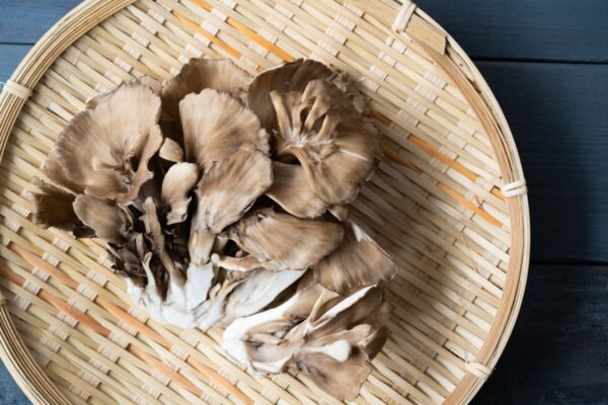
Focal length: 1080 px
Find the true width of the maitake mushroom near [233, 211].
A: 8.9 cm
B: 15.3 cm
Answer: B
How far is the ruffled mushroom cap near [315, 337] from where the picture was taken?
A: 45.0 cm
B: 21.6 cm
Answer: A
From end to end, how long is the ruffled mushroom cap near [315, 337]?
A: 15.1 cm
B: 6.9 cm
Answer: B
